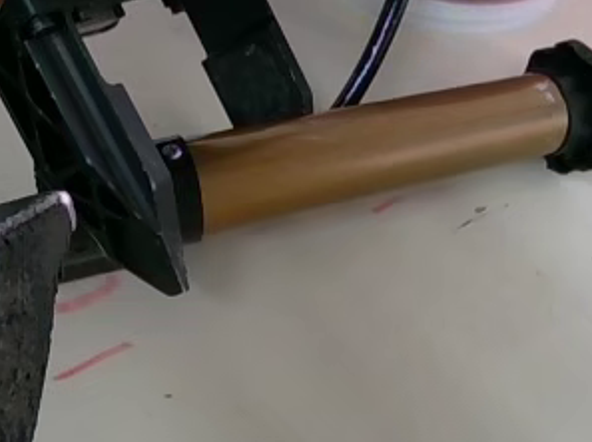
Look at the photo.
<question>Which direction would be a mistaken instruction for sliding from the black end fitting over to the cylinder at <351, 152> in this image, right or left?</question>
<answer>right</answer>
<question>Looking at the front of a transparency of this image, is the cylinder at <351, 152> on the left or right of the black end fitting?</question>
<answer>left</answer>
